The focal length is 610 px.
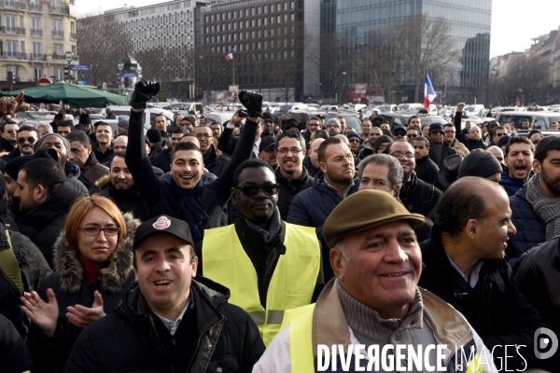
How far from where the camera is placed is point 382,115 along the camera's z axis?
72.3ft

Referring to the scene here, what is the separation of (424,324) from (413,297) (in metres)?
0.15

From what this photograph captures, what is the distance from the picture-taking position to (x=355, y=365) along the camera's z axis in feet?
6.90

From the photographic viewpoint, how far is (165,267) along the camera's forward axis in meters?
2.89

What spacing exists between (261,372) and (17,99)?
3711 millimetres

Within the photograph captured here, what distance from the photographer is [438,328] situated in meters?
2.25

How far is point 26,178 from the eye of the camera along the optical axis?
4.91 meters

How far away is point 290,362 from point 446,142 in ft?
34.5

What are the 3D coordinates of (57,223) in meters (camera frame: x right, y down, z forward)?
(-1.71, 0.28, 4.71)

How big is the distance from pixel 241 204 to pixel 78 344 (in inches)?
59.5

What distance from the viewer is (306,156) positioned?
364 inches

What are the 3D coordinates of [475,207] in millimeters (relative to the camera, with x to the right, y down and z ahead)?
(1013, 109, 3170)

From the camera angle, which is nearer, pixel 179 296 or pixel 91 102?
pixel 179 296

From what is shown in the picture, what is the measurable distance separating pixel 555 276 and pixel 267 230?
1.67 meters

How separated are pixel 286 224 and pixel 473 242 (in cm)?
126

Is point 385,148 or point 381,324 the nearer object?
point 381,324

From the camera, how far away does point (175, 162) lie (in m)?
5.18

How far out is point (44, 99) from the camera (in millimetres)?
13062

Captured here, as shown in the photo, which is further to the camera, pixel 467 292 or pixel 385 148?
pixel 385 148

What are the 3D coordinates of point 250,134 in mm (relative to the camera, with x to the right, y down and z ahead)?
(-266, -469, 5535)

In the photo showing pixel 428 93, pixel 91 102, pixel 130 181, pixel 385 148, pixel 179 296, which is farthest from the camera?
pixel 428 93

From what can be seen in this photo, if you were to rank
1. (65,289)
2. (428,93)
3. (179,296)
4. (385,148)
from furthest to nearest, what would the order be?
(428,93)
(385,148)
(65,289)
(179,296)

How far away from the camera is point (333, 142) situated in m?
5.53
